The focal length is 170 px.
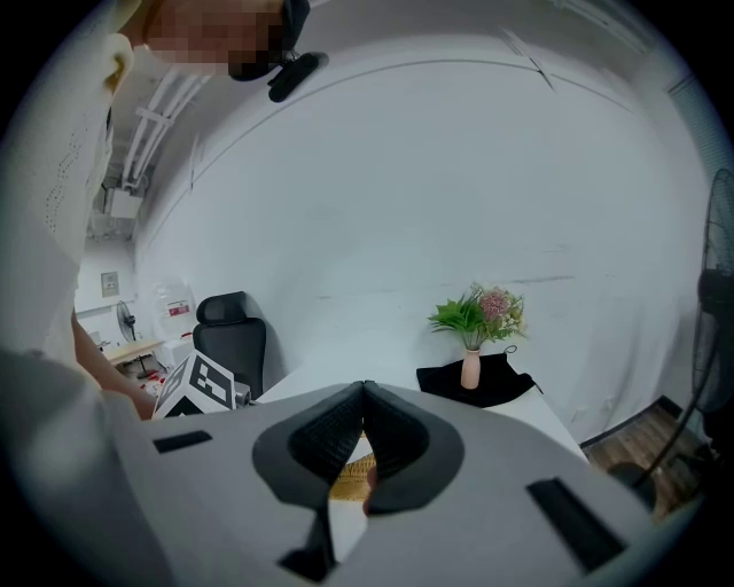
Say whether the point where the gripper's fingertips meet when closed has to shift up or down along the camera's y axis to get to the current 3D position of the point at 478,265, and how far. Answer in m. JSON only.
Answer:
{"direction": "up", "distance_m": 0.155}

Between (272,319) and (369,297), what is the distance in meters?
0.501

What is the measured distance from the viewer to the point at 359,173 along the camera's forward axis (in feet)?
1.871

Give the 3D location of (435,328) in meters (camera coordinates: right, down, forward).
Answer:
(0.239, 0.112, 0.571)

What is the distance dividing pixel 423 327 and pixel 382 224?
390 millimetres

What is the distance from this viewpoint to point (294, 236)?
67.9cm

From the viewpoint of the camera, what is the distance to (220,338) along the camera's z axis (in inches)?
29.39

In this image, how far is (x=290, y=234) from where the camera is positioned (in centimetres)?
68.2

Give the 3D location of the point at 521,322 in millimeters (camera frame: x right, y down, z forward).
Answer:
(404, 69, 361)

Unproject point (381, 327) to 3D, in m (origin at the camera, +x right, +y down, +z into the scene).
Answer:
(0.055, 0.114, 0.629)

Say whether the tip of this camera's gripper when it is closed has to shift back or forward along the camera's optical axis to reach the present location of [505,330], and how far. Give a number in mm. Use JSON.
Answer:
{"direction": "forward", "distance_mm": 282}

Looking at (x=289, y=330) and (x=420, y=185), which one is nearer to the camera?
(x=420, y=185)

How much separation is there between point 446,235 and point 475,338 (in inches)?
13.24

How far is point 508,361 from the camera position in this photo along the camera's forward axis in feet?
1.651

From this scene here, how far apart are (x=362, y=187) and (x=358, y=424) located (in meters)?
0.681

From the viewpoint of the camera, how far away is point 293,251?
689 millimetres

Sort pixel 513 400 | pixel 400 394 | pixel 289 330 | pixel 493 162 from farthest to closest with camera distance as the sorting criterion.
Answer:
pixel 289 330 > pixel 493 162 > pixel 513 400 > pixel 400 394

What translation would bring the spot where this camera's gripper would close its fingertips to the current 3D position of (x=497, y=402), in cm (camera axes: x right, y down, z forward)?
(35.5, 23.2, 24.6)

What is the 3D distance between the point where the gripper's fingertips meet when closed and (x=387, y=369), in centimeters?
59.1

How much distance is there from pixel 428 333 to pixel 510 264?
0.371 meters

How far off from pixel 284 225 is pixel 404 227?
19.92 inches

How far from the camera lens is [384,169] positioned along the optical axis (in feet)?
1.785

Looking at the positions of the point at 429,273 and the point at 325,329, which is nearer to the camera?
the point at 429,273

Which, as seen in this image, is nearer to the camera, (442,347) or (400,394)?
(400,394)

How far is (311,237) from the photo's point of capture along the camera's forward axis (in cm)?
65.7

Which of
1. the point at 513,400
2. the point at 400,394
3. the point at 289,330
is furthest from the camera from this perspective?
the point at 289,330

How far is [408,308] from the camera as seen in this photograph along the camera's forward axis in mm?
592
